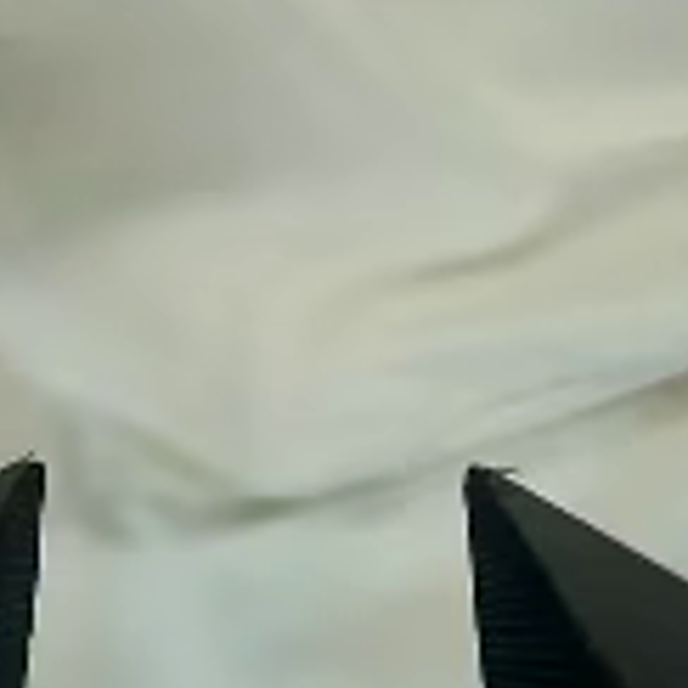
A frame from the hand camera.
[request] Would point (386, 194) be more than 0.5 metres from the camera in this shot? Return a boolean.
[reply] false
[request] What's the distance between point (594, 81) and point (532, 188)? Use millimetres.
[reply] About 20 millimetres apart.
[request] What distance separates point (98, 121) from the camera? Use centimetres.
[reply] It's 21.3 centimetres away.
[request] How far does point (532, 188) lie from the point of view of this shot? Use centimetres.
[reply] Around 23.1 centimetres.
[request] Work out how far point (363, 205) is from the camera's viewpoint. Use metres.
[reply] 0.226 metres, roughly.
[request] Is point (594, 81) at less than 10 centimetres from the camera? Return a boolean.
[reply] false
